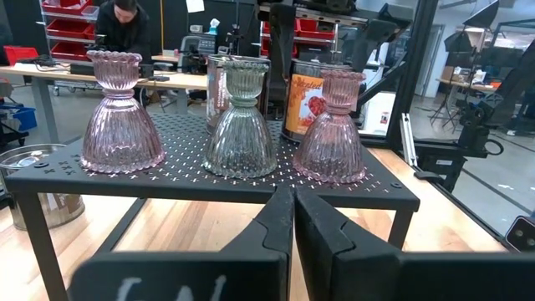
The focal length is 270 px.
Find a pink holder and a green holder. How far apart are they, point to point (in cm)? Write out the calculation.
Pink holder: at (122, 117), depth ≈ 22.0 cm
Green holder: at (242, 121), depth ≈ 23.3 cm
Difference in the image plane ≈ 9.7 cm
Depth difference = 23.3 - 22.0 = 1.3 cm
Distance = √(difference in the image plane² + depth difference²) = √(9.7² + 1.3²) = 9.8 cm
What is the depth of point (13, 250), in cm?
30.3
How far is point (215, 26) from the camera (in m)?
3.439
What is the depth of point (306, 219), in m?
0.084
